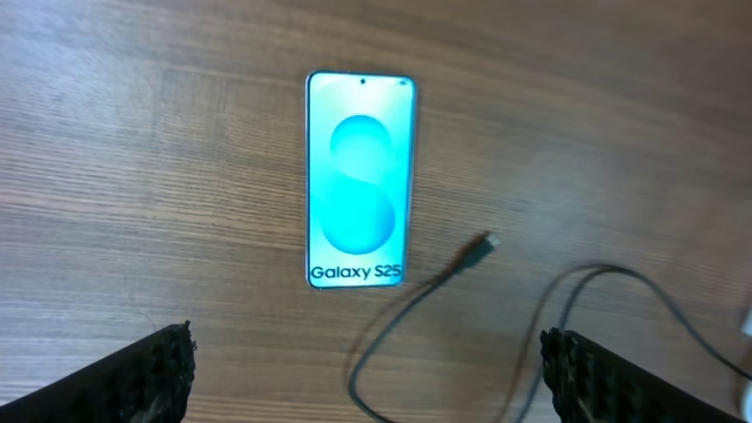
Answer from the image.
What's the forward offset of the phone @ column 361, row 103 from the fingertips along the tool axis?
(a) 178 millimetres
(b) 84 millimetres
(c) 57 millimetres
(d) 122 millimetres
a

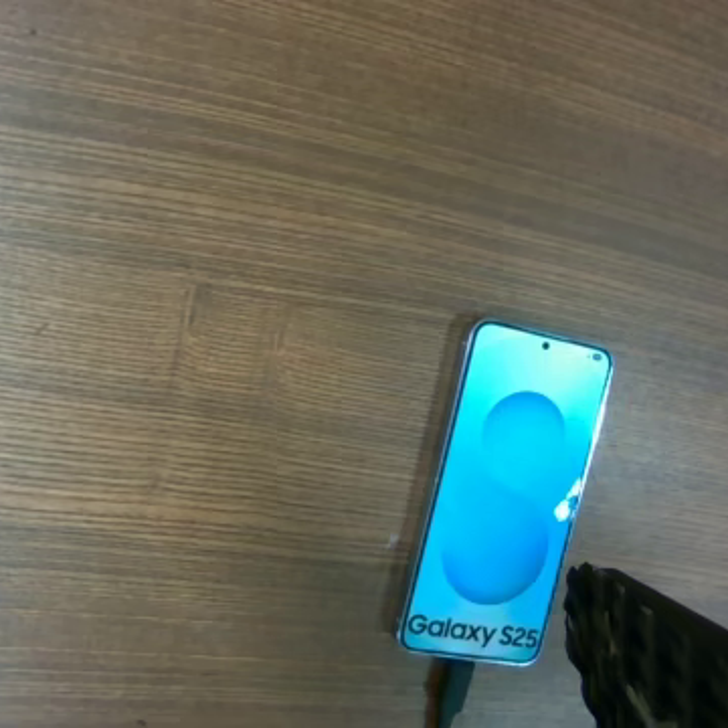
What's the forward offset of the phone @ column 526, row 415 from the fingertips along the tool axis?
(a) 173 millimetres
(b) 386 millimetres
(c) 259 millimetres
a

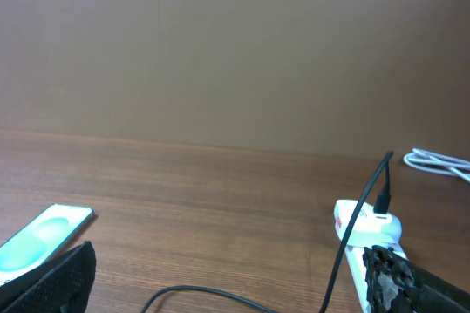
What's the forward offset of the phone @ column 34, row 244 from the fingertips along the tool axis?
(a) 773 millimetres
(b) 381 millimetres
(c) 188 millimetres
c

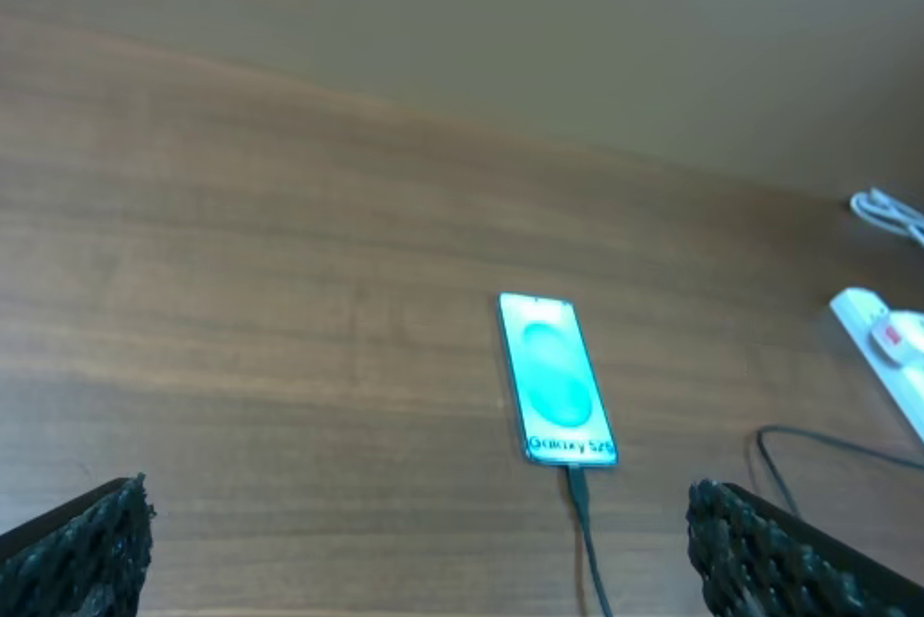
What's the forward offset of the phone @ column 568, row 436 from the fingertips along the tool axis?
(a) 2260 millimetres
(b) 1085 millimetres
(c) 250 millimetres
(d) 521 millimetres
c

